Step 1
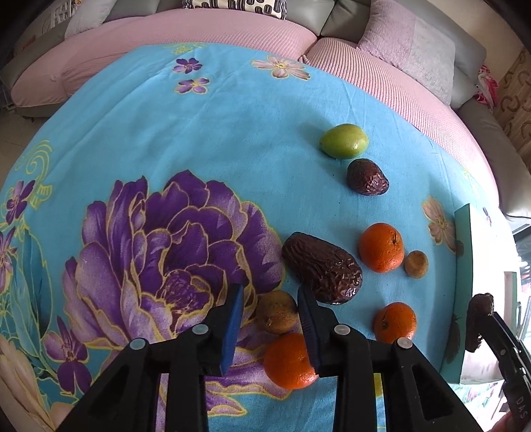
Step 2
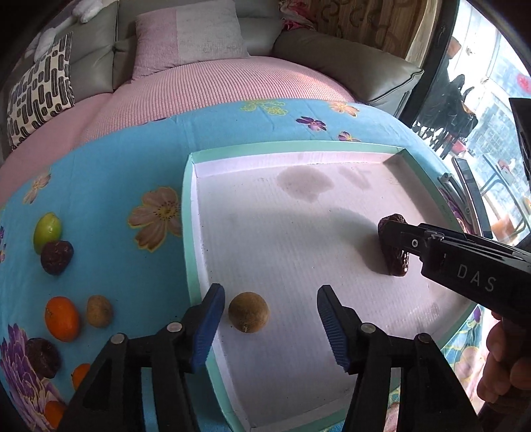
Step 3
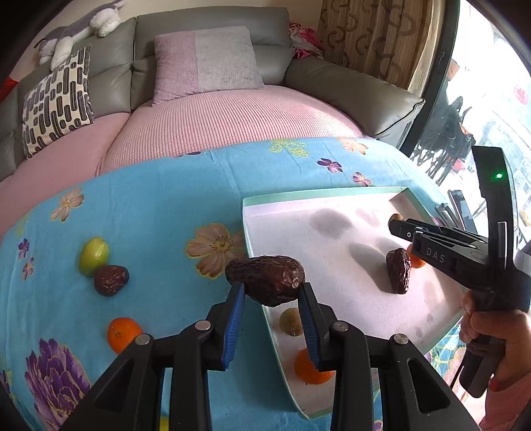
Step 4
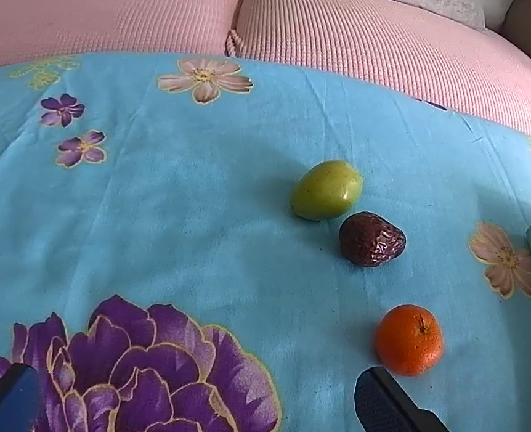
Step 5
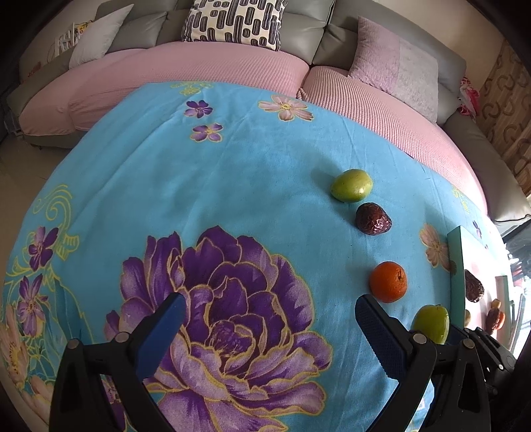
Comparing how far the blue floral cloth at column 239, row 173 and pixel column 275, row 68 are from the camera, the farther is pixel column 275, row 68.
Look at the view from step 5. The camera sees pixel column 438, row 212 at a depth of 258mm.
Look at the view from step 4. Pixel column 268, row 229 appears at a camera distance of 241mm.
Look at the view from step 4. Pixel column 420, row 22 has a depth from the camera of 584mm.
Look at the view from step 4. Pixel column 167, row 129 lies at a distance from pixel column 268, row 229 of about 118mm.
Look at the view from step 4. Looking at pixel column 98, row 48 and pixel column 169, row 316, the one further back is pixel column 98, row 48.
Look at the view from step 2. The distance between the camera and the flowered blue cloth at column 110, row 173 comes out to 190mm.
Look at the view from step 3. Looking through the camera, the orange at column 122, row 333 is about 127mm away.
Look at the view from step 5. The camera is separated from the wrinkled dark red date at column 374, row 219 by 184mm.
